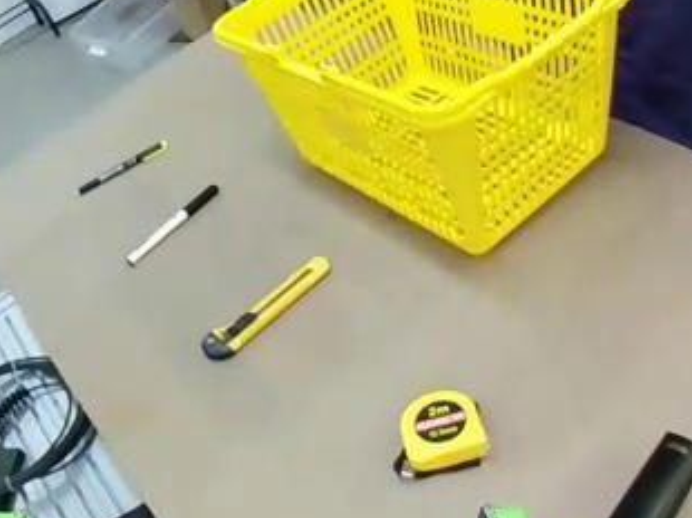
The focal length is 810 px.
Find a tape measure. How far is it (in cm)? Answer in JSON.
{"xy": [445, 436], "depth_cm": 56.9}
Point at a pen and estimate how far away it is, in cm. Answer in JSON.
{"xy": [186, 213], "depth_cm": 91.6}
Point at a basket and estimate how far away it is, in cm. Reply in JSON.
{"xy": [434, 65], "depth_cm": 91.3}
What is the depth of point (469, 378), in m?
0.625
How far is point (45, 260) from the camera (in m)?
0.963
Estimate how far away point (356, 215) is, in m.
0.812
